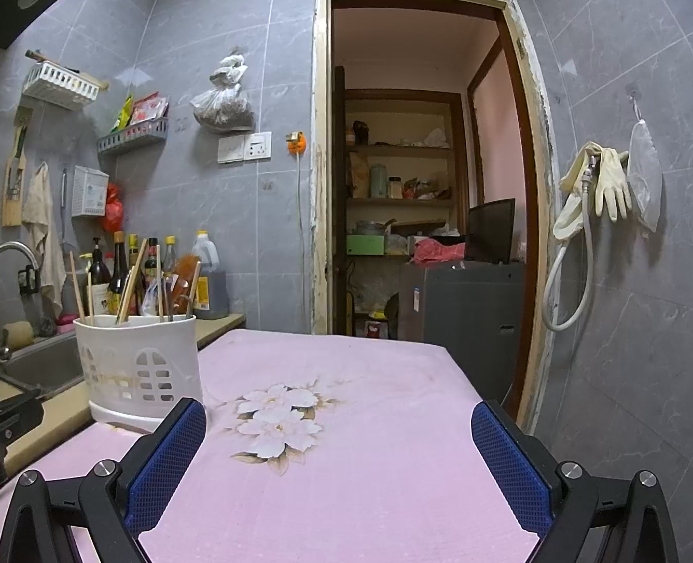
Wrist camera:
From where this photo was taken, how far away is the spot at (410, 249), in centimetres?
Roughly 206.6 cm.
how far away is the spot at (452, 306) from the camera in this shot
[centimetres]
Roughly 124.1 cm.
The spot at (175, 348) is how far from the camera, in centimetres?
Roughly 28.4 cm.
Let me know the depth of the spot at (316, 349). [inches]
Roughly 23.3 in.
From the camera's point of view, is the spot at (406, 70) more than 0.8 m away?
Yes.
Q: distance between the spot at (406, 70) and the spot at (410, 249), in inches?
Roughly 53.4 in.
